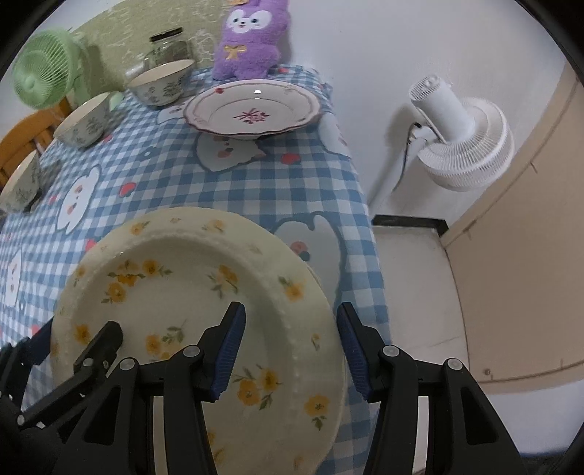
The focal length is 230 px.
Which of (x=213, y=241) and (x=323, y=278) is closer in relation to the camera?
(x=213, y=241)

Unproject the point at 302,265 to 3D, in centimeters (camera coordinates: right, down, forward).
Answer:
(0.7, 0.8, 12.5)

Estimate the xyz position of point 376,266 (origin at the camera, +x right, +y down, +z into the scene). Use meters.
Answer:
(0.072, 0.013, 0.181)

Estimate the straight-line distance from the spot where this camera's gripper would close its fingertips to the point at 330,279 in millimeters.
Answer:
54

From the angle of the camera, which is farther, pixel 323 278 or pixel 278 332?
pixel 323 278

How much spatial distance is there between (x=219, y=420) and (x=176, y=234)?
4.74 inches

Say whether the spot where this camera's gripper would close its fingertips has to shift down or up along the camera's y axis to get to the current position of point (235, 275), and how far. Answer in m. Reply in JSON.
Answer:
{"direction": "up", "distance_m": 0.022}

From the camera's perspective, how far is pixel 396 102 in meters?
0.481

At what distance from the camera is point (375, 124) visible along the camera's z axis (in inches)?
22.20

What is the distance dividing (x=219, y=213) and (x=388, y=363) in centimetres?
12.7

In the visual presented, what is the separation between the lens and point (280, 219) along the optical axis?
194 mm

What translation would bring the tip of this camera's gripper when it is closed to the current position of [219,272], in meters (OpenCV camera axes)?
(-0.045, -0.023, 0.006)

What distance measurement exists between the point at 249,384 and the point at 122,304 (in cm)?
10.7

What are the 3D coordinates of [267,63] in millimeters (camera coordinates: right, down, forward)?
(-43, -351, 311)

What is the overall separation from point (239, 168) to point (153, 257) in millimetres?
132

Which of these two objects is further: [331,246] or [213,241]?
[331,246]

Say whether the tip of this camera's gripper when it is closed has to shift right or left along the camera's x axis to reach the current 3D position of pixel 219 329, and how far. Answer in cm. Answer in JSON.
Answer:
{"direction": "left", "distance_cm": 3.2}

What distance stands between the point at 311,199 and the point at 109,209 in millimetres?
224

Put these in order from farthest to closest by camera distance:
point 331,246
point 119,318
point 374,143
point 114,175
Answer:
point 374,143, point 114,175, point 331,246, point 119,318

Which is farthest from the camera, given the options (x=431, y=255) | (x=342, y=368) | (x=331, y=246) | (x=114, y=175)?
(x=431, y=255)

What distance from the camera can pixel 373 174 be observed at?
2.507 feet

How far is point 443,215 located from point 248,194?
1.193m

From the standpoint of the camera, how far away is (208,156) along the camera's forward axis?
228 millimetres

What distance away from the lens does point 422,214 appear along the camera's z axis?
3.319 ft

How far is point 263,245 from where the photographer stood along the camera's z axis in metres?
0.130

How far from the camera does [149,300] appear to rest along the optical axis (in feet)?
0.437

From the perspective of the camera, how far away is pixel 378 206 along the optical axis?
26.20 inches
